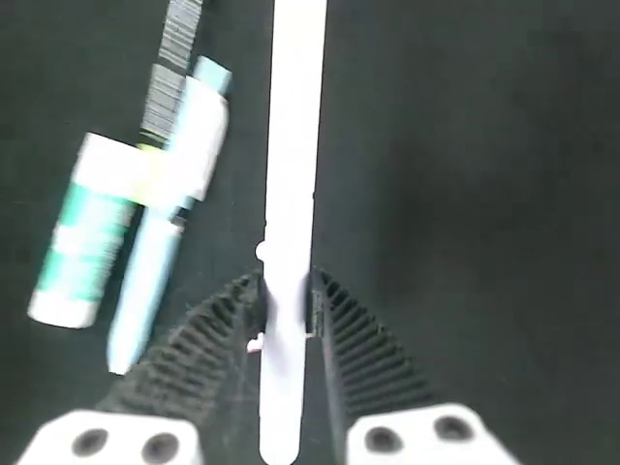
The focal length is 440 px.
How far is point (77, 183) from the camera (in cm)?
17.8
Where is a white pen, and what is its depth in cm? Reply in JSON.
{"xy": [197, 138], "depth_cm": 19.0}
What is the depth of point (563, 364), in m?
0.210
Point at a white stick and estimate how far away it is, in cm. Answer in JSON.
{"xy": [283, 252], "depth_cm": 12.7}
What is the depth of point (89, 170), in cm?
17.8
